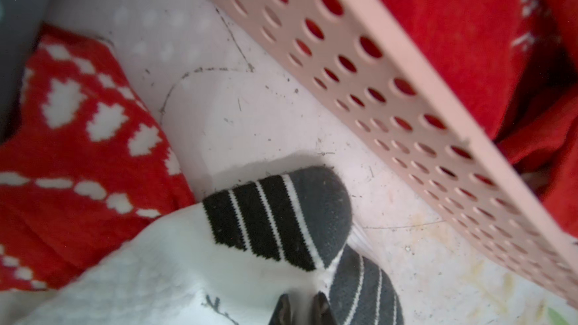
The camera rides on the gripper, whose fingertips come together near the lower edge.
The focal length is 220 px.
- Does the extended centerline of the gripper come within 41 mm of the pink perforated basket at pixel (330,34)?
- no
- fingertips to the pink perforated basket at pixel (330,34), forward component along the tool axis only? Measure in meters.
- around 0.014 m
